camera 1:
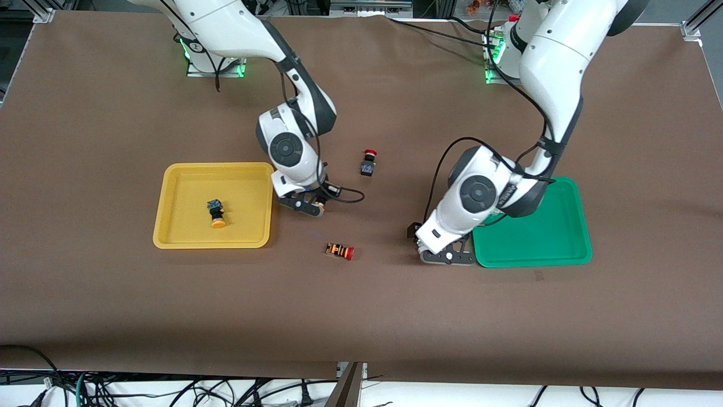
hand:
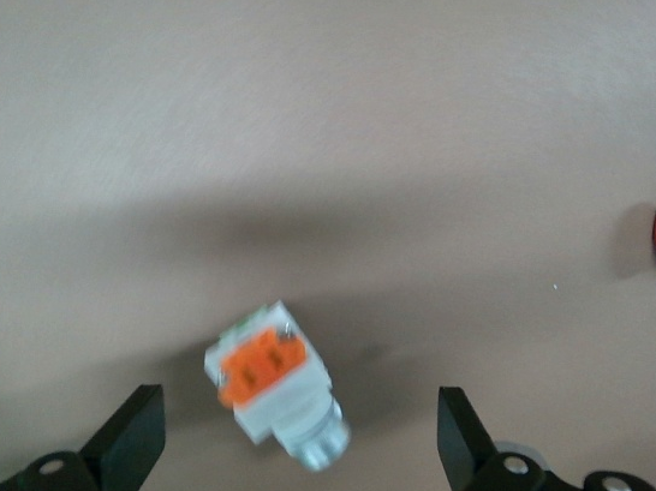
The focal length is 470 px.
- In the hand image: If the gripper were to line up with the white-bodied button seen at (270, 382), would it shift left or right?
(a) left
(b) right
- a
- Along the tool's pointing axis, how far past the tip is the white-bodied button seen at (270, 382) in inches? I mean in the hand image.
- 0.8 in
